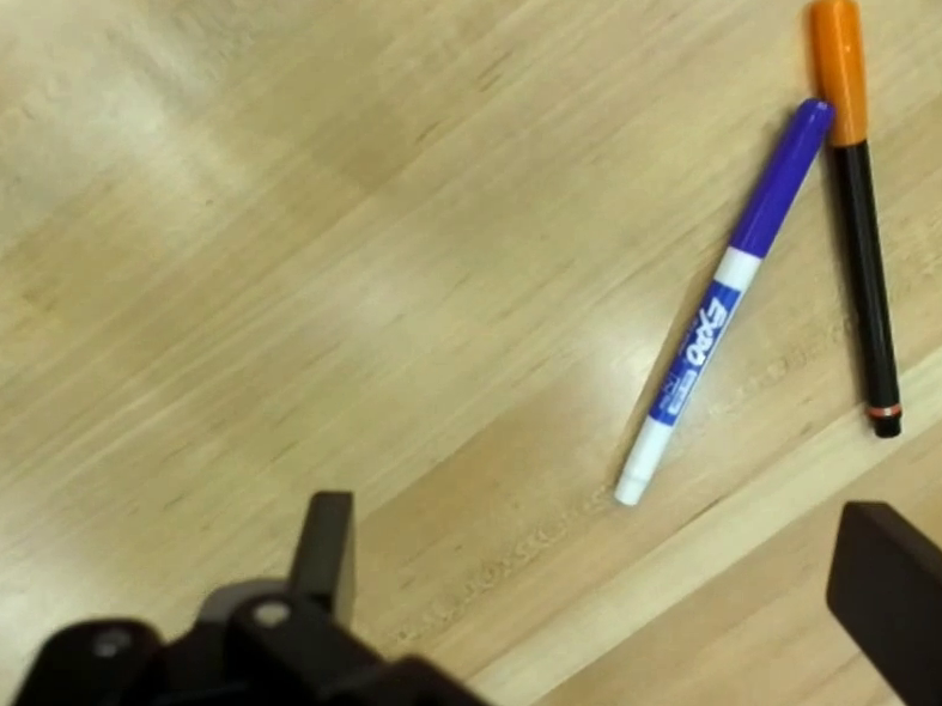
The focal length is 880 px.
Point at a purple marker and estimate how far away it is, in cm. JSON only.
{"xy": [721, 302], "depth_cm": 26.8}
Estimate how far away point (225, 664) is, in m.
0.109
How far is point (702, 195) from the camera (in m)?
0.265
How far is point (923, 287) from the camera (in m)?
0.290
